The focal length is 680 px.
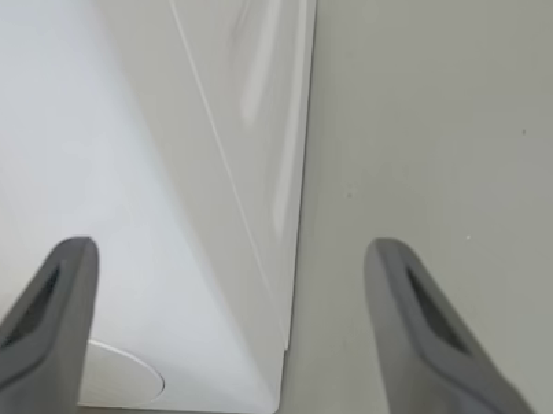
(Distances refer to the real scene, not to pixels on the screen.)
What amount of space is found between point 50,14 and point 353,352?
335mm

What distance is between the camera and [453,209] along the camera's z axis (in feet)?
1.681

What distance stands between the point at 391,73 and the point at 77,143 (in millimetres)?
440

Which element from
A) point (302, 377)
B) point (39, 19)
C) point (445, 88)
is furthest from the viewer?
point (445, 88)

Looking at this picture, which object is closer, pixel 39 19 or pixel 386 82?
pixel 39 19

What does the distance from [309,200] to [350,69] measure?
6.13 inches

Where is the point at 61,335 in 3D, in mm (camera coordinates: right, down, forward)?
(-28, 17, 85)

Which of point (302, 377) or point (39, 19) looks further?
point (302, 377)

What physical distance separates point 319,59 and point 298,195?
18.3 cm

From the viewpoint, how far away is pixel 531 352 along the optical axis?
436 mm

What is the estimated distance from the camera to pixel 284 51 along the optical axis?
1.519ft

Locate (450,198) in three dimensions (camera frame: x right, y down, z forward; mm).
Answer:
(130, -6, 519)

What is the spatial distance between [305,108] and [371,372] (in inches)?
8.91

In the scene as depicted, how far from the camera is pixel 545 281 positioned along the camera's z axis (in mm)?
464

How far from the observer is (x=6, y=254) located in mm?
275

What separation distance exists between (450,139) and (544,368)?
7.85 inches

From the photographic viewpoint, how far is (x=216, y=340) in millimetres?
325

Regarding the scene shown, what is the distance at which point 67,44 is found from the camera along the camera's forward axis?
0.182 metres

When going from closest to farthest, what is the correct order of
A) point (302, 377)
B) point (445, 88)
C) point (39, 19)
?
point (39, 19)
point (302, 377)
point (445, 88)

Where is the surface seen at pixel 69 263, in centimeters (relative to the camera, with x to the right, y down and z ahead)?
(-3.1, 0.9, 9.8)

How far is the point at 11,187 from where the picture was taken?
0.779 feet

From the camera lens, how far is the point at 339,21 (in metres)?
0.671
